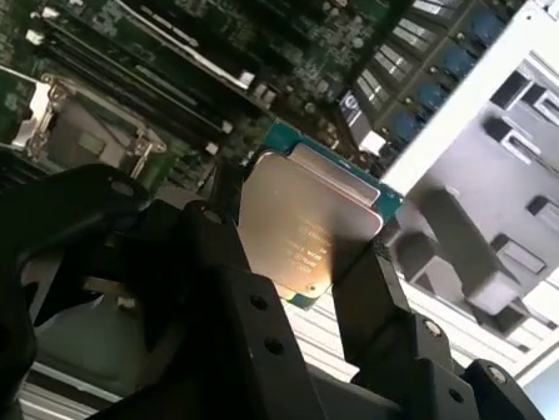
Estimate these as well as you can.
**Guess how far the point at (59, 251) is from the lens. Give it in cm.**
About 8.8 cm from the camera.

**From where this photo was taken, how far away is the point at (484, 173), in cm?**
Roughly 43.3 cm from the viewpoint.

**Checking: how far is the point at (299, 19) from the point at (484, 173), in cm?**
Roughly 20.8 cm.

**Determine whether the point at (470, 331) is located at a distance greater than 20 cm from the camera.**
yep

